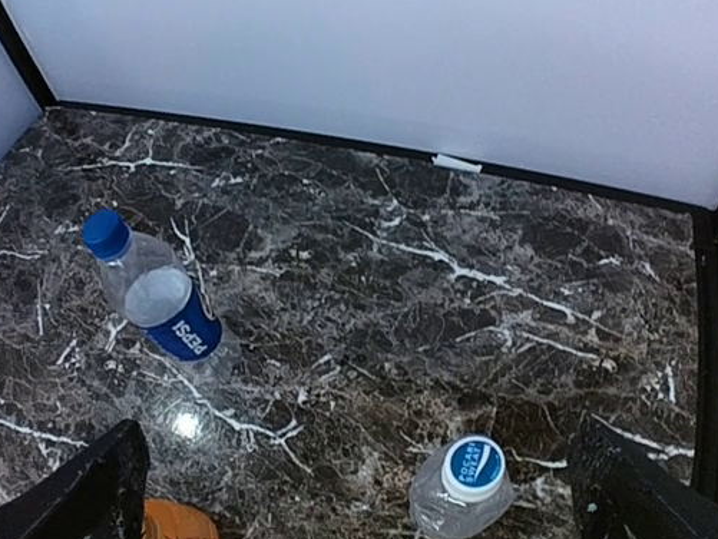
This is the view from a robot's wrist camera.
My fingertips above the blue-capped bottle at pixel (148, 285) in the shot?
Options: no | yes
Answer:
no
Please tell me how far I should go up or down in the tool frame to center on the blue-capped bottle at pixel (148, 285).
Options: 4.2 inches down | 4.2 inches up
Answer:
4.2 inches down
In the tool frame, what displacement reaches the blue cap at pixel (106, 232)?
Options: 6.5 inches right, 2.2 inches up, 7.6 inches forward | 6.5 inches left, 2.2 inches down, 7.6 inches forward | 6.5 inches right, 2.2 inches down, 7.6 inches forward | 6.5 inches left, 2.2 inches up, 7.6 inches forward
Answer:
6.5 inches left, 2.2 inches down, 7.6 inches forward
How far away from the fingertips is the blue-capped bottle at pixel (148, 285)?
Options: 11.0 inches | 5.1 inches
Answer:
11.0 inches
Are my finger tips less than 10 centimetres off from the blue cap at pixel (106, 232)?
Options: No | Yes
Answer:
No
